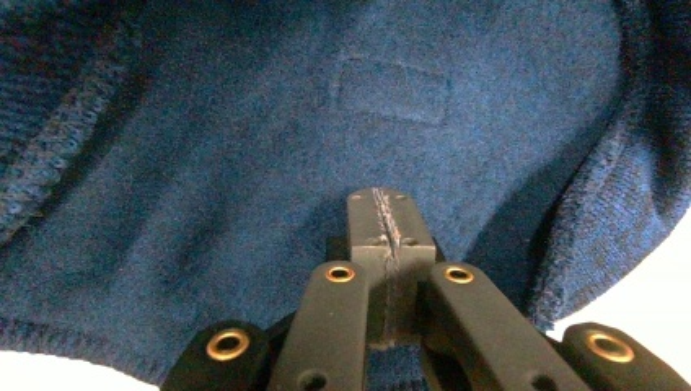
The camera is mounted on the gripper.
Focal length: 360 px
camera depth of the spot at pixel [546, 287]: 11.8 centimeters
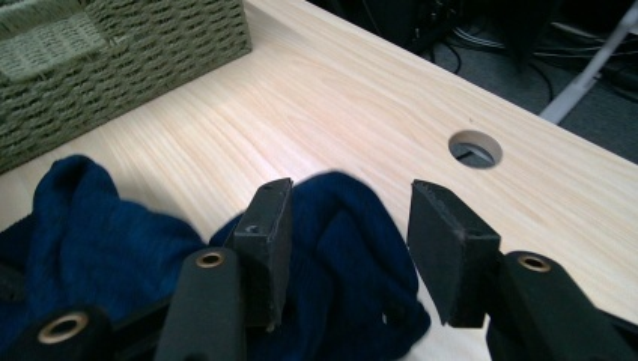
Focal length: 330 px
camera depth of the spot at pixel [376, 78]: 37.8 centimeters
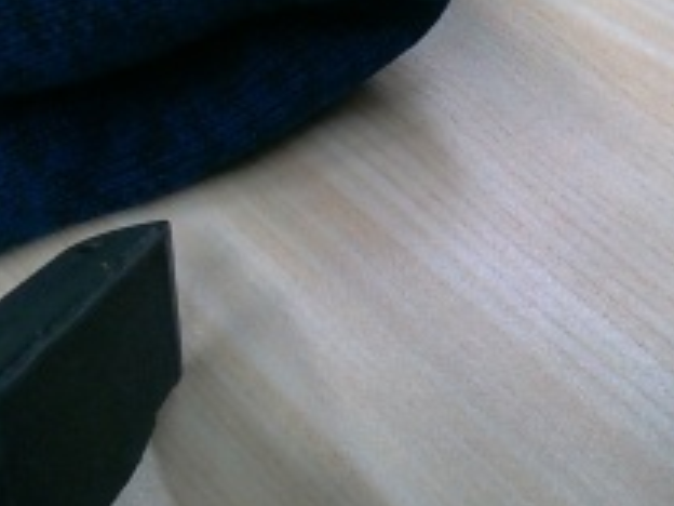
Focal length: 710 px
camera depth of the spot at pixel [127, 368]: 7.5 centimeters
